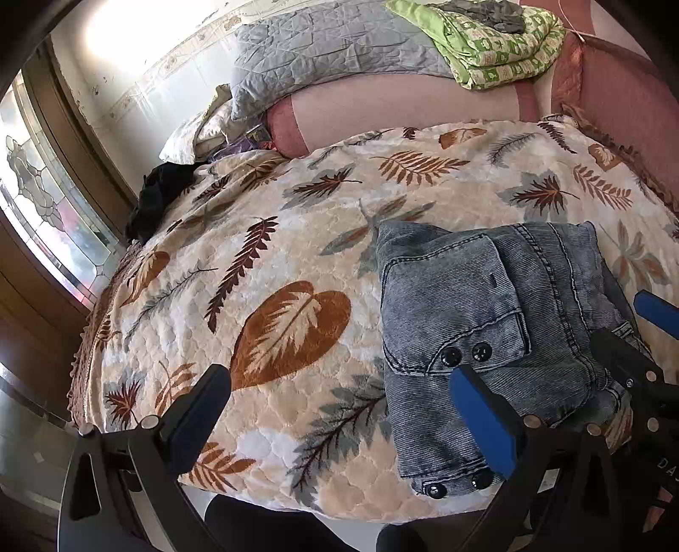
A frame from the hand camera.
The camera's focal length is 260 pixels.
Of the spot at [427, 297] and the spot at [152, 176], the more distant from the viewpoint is the spot at [152, 176].
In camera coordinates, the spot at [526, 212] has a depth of 277 millimetres.
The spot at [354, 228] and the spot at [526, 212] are 247 millimetres apart.
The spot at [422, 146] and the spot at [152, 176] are 800 millimetres apart.
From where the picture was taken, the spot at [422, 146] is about 454 millimetres away.
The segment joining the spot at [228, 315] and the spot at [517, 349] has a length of 309 millimetres.
